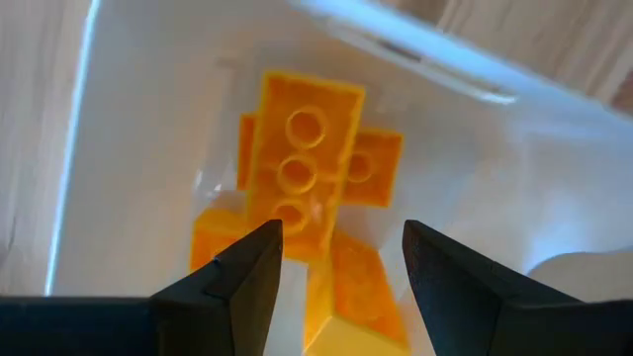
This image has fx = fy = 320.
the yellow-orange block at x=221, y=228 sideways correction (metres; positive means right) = -0.054
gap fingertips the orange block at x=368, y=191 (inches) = 1.4
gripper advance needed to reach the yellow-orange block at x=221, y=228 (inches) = 1.2
